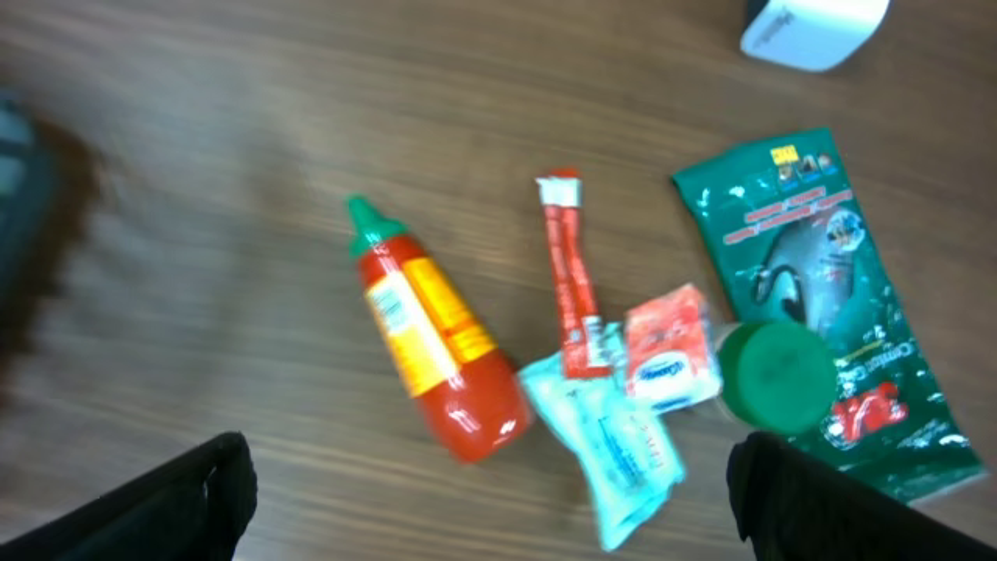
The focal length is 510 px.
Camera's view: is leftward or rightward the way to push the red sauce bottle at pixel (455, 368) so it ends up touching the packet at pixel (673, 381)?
Rightward.
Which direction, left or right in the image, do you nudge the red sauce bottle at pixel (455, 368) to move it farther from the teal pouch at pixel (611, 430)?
Left.
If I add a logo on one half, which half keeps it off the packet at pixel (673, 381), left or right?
Left.
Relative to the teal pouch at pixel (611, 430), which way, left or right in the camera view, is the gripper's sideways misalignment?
Left.
